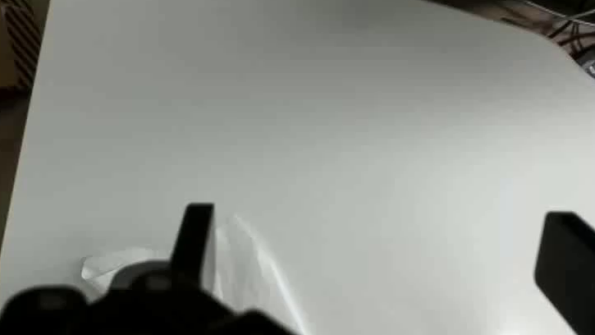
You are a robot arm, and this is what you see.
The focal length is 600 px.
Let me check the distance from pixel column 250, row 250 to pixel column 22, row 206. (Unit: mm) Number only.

266

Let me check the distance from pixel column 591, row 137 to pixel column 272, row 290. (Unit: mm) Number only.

337

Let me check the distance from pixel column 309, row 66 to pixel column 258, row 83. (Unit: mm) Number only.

54

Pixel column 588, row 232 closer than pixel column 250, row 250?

yes

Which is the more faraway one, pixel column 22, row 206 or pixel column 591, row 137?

pixel column 22, row 206

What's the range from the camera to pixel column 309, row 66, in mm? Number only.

585

